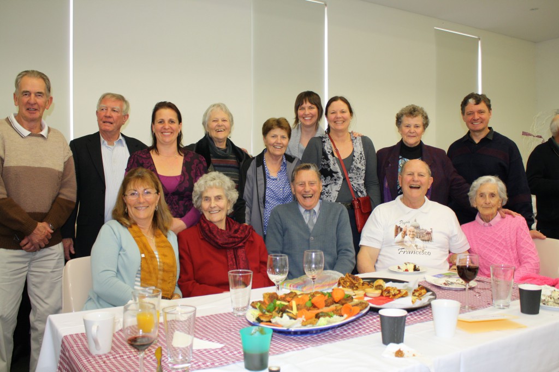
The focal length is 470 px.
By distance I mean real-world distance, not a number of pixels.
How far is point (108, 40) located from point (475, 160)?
3.44 m

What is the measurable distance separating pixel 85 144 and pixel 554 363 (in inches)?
116

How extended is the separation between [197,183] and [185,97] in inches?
92.5

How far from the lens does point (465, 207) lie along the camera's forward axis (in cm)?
344

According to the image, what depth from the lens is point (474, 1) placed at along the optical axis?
6.12 metres

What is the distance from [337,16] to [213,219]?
4.10 meters

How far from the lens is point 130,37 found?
177 inches

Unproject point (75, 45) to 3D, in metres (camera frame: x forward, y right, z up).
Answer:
(4.24, -1.86, 1.28)

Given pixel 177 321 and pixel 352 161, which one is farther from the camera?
pixel 352 161

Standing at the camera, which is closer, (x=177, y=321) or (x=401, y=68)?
(x=177, y=321)

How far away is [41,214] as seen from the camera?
2.89 meters

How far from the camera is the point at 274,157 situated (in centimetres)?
338

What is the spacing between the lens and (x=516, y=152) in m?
3.60

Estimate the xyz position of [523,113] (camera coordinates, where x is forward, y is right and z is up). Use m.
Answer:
(7.95, 4.16, 1.23)

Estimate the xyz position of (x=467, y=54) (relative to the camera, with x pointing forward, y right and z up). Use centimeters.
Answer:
(714, 288, 201)

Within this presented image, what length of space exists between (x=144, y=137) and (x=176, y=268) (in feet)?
8.45

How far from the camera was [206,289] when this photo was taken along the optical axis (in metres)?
2.31

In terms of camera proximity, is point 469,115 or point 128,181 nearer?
point 128,181

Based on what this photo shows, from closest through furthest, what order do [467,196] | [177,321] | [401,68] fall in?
[177,321]
[467,196]
[401,68]

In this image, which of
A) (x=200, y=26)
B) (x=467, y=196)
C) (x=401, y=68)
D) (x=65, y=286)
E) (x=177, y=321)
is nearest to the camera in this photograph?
(x=177, y=321)

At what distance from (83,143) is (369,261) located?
208 centimetres

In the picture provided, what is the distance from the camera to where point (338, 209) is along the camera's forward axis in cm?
287

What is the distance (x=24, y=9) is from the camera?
4.02m
